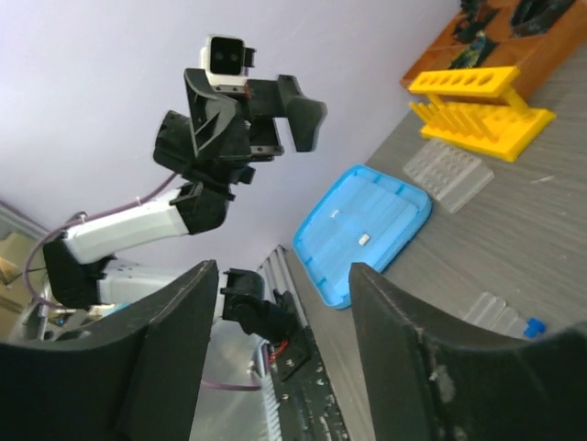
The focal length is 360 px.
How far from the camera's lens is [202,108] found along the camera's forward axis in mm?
379

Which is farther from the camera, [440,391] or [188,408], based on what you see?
[188,408]

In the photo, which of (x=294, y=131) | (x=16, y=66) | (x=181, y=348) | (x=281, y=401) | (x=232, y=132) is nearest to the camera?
(x=181, y=348)

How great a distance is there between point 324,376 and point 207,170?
330mm

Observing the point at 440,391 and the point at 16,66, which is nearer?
the point at 440,391

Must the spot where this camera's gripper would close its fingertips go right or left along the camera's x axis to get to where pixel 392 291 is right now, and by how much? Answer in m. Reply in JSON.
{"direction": "right", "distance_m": 0.032}

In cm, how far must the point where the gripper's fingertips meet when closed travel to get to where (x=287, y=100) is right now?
29.3

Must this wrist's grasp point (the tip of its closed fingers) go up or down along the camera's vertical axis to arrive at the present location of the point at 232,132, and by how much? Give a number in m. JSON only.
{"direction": "up", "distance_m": 0.107}

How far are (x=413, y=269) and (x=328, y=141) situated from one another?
45.6 centimetres

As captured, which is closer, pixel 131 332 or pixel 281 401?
pixel 131 332

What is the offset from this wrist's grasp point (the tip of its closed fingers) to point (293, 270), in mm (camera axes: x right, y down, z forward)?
(14, 82, 635)

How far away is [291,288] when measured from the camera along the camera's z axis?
731 millimetres

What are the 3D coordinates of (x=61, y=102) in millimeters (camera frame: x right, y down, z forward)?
(-467, -251, 734)

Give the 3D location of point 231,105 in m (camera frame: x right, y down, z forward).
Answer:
(-0.052, -0.109, 0.329)

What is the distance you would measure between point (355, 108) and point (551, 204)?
0.532m

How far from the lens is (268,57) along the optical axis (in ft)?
2.536

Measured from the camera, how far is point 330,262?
66.5 centimetres

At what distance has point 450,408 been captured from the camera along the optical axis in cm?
6.2

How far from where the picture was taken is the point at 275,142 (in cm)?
41.9

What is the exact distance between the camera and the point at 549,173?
41.5 cm

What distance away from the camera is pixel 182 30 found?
72.3 cm

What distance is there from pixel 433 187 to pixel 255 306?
1.113ft

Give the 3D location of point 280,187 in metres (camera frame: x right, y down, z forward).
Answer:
(-0.021, -0.090, 0.886)

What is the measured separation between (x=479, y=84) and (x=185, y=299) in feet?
1.689

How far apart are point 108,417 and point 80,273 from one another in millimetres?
540

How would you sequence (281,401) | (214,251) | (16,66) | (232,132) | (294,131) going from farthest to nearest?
(214,251) > (16,66) > (281,401) > (294,131) > (232,132)

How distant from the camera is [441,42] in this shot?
0.791 meters
